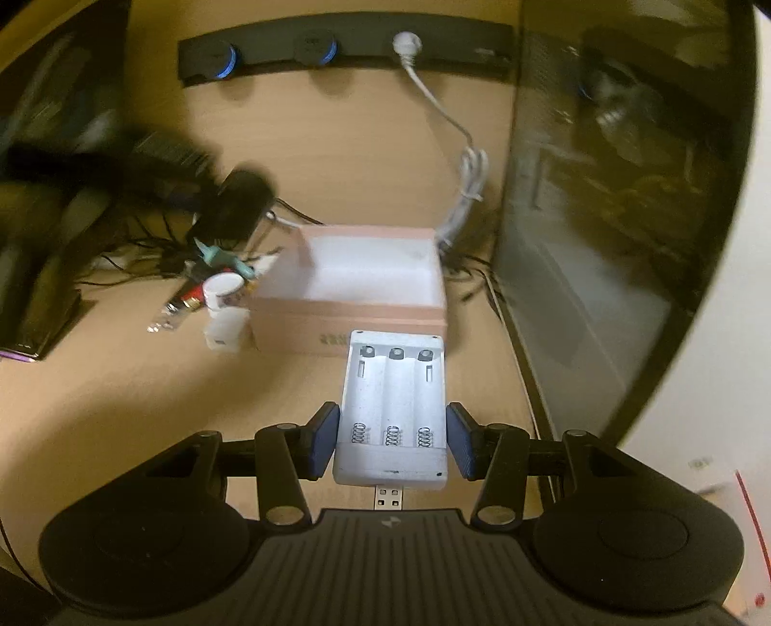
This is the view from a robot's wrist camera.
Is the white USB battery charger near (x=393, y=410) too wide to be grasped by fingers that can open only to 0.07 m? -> no
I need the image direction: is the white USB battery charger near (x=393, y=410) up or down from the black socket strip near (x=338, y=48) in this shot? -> down
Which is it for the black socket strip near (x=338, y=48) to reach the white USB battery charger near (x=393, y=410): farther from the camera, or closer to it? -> closer
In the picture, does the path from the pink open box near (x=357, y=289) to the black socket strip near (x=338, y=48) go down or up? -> up
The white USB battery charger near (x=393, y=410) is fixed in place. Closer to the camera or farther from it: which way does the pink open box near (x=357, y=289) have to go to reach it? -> closer
